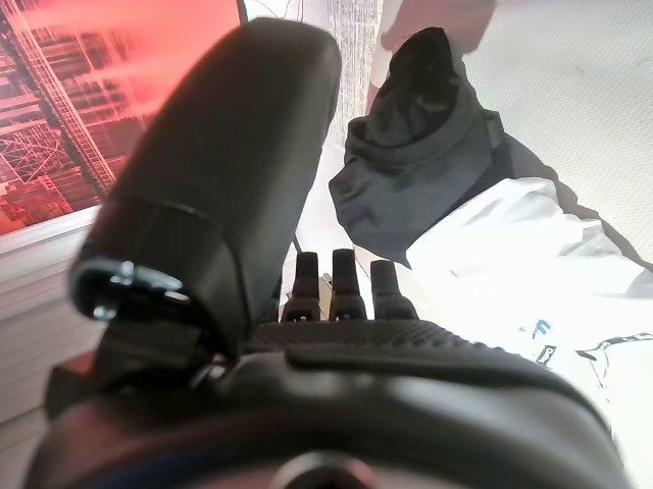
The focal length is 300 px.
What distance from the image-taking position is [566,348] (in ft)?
1.06

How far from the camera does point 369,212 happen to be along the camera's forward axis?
1.316 ft

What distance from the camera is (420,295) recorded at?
53.8 cm

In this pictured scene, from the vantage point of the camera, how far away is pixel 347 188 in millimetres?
414
